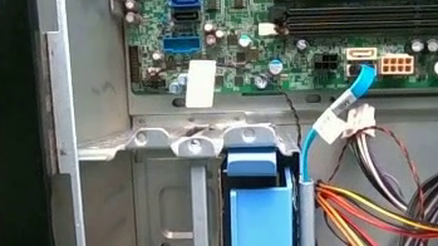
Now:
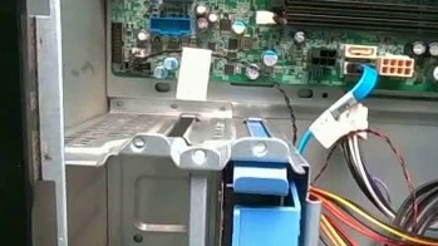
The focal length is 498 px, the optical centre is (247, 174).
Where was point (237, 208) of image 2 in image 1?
[233, 191]
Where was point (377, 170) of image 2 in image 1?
[386, 165]
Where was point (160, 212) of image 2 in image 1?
[183, 221]
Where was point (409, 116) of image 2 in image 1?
[417, 112]
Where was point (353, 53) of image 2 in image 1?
[354, 55]
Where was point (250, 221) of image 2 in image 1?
[245, 201]
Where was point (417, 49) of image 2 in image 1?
[415, 47]
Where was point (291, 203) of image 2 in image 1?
[284, 184]
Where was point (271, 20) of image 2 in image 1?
[273, 31]
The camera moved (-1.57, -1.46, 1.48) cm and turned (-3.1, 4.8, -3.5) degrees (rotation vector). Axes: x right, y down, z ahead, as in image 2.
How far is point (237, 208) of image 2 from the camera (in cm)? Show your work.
Match in image 1: (233, 191)
Lens distortion: small
Without the rotation = (233, 191) rotated by (3.1, -4.8, 3.5) degrees = (191, 162)
Parallax in x = 191 - 237 = -46 px
Pixels from centre = 191 - 247 = -56 px
Depth = (focal length * move right - pixels from centre * move ahead) / parallax = (498 * (-1.57) - (-56) * 1.48) / (-46) = (-781.86 - (-82.88)) / (-46) = -698.98 / (-46) = 15.2 cm
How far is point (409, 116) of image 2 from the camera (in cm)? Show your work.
Match in image 1: (417, 112)
Lens distortion: small
Without the rotation = (417, 112) rotated by (3.1, -4.8, 3.5) degrees = (377, 95)
Parallax in x = 377 - 409 = -32 px
Pixels from centre = 377 - 247 = 130 px
Depth = (focal length * move right - pixels from centre * move ahead) / parallax = (498 * (-1.57) - 130 * 1.48) / (-32) = (-781.86 - 192.4) / (-32) = -974.26 / (-32) = 30.4 cm
